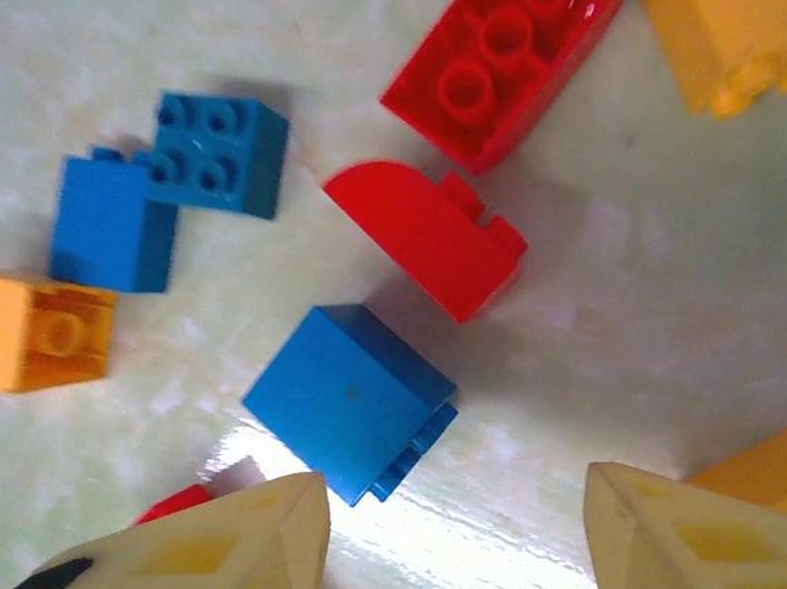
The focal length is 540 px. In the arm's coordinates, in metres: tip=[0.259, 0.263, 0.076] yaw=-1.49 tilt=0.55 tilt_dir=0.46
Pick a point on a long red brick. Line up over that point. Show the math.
Long red brick: at (511, 48)
Spot straight below the gripper: (501, 426)
Gap right in the picture: about 0.009 m
Gap up in the picture: about 0.099 m
Picture right, in the arm's axes = (cos(yaw), sin(yaw)) = (cos(-1.49), sin(-1.49)) = (0.081, -0.997)
Picture up, in the arm's axes = (-sin(yaw), cos(yaw)) = (0.997, 0.081)
Move = gap right * picture right + gap up * picture up = 0.009 * (0.081, -0.997) + 0.099 * (0.997, 0.081) = (0.099, -0.001) m
Goal = tip + move = (0.259, 0.263) + (0.099, -0.001) = (0.358, 0.262) m
Distance to move = sqrt(0.099^2 + (-0.001)^2) = 0.099 m
Lined up before moving (within 0.02 m)? 0.099 >= 0.02, so no
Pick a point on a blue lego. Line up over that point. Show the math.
Blue lego: at (354, 395)
Spot straight below the gripper: (501, 426)
Gap right in the picture: about -0.031 m
Gap up in the picture: about 0.013 m
Picture right, in the arm's axes = (cos(yaw), sin(yaw)) = (cos(-1.49), sin(-1.49)) = (0.081, -0.997)
Picture up, in the arm's axes = (-sin(yaw), cos(yaw)) = (0.997, 0.081)
Move = gap right * picture right + gap up * picture up = -0.031 * (0.081, -0.997) + 0.013 * (0.997, 0.081) = (0.010, 0.032) m
Goal = tip + move = (0.259, 0.263) + (0.010, 0.032) = (0.269, 0.295) m
Distance to move = sqrt(0.010^2 + 0.032^2) = 0.034 m
Lined up before moving (within 0.02 m)? 0.034 >= 0.02, so no
